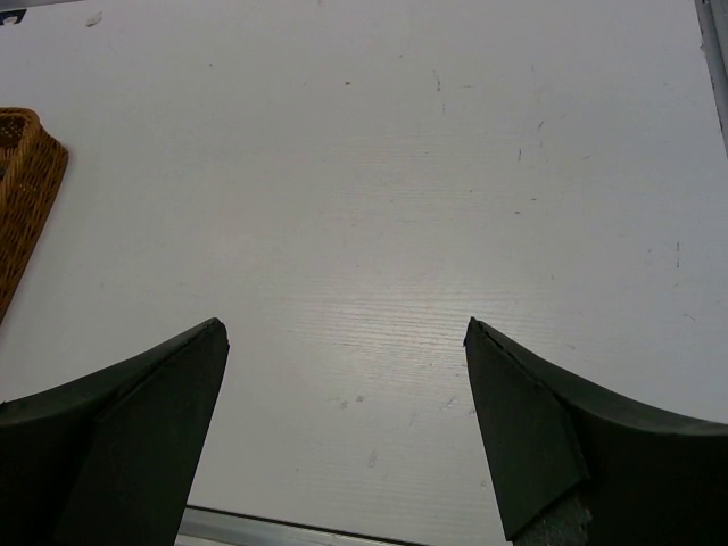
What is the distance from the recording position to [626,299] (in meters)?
0.385

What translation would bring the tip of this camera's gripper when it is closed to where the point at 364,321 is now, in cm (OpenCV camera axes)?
(0.6, 2.3, 27.7)

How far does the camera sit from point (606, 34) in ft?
1.615

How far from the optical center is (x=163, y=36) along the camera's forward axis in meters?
0.650

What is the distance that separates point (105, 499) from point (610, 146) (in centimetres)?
49.7

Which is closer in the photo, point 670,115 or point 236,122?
point 670,115

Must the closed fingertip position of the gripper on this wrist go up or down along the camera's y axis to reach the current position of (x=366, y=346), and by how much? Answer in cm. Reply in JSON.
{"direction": "down", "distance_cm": 4.6}

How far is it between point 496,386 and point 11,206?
61.2cm

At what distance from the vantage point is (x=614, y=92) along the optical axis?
46.3cm

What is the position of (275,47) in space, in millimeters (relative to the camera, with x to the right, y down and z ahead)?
(-119, -312, 593)

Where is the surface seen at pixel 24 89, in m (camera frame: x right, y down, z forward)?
(-0.519, -0.291, 0.673)

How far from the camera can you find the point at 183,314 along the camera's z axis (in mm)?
470

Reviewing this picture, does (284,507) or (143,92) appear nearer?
(284,507)

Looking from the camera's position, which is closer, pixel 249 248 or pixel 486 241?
pixel 486 241

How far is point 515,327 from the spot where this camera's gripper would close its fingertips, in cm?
28.5

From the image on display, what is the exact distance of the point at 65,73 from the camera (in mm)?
666

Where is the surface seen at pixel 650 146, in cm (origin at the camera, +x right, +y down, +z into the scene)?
(28.1, -13.1, 43.3)

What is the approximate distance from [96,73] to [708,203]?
788mm

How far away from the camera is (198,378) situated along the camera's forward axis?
4.85 inches

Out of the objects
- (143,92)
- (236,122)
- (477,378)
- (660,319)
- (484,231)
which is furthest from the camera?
(143,92)

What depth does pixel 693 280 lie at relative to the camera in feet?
1.244

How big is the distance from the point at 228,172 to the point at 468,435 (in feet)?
1.285

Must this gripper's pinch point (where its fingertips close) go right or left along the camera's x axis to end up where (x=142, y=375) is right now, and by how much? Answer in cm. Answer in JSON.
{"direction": "left", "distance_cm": 4.0}

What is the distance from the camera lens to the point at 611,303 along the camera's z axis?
38.6 centimetres

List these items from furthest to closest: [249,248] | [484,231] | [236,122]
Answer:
1. [236,122]
2. [249,248]
3. [484,231]

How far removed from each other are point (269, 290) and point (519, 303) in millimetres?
245

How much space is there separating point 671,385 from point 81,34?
904 mm
